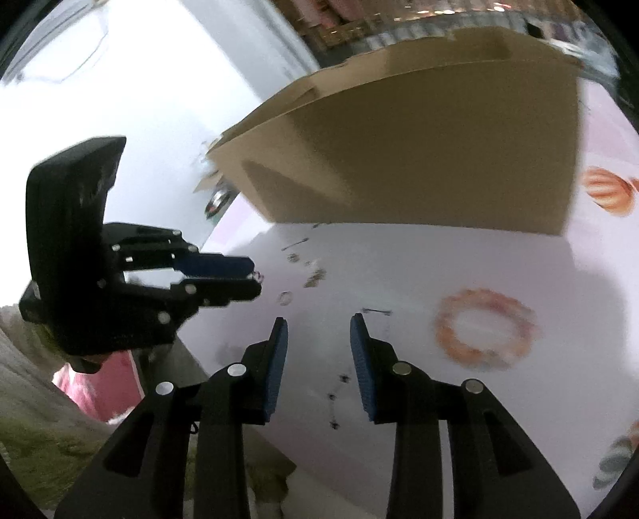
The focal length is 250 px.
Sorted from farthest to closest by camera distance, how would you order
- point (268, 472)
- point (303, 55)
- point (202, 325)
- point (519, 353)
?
point (303, 55), point (202, 325), point (268, 472), point (519, 353)

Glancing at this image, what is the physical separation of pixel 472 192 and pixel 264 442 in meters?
0.206

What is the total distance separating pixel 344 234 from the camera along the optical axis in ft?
0.681

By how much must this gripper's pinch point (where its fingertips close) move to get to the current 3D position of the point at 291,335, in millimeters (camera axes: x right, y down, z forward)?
(-19, 15, 45)

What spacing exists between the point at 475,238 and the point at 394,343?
0.088 metres

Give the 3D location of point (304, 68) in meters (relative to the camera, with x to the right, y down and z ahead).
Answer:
(-0.070, -1.083, 1.040)

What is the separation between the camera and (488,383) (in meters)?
0.089

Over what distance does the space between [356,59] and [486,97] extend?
25.9 centimetres

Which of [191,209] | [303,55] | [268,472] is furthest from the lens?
[191,209]

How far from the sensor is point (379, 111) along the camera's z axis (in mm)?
104

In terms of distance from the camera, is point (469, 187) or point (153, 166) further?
point (153, 166)

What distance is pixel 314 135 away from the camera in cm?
13.9

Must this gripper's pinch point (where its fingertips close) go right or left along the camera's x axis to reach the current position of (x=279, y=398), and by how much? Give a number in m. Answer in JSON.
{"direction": "left", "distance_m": 0.026}

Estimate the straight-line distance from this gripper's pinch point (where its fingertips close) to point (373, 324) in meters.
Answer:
0.038

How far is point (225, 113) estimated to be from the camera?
47.08 inches

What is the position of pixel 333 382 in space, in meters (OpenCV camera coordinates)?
(0.010, 0.071, 0.136)

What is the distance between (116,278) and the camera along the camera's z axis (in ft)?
0.357

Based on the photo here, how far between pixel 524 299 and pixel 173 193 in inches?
64.16

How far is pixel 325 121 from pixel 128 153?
1533 millimetres

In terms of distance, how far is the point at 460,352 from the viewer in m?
0.107

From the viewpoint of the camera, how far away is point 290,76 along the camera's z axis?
1.076 meters

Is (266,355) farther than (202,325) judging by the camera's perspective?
No

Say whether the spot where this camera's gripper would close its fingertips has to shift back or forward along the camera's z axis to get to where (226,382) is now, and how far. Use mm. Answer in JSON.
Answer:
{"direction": "back", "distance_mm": 59}

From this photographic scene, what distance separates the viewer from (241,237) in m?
0.312

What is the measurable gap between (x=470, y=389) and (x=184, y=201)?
1.636 meters

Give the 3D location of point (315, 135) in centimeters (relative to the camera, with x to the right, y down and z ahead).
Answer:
(-0.1, -8.1, 13.8)

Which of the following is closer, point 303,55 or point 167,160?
point 303,55
